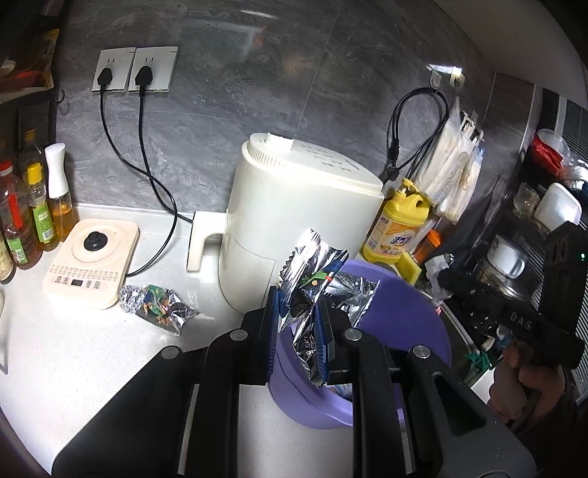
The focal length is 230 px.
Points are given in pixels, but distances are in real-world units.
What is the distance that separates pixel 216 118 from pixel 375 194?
1.013ft

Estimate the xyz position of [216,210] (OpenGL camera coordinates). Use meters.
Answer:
(-0.168, 0.057, -0.472)

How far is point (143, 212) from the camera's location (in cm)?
41.1

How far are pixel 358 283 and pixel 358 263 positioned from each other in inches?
5.59

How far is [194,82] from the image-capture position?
30.6 centimetres

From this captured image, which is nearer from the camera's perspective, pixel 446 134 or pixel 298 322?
pixel 298 322

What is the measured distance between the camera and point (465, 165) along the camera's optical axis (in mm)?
460

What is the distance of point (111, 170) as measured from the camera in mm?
341

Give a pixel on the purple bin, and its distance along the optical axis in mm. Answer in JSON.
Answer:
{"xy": [412, 323], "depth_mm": 244}

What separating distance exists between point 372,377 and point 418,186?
56.4cm

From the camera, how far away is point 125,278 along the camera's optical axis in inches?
12.48

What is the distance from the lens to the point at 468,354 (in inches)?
15.30

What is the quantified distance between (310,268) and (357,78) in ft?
1.457

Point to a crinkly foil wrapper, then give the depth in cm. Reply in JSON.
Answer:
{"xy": [312, 294], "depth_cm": 11.1}

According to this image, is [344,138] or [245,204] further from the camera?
[344,138]

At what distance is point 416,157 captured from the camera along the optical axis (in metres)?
0.514

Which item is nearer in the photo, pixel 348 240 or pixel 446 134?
pixel 348 240

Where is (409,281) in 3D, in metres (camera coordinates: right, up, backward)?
(0.321, -0.125, -0.560)

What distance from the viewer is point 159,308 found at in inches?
10.19
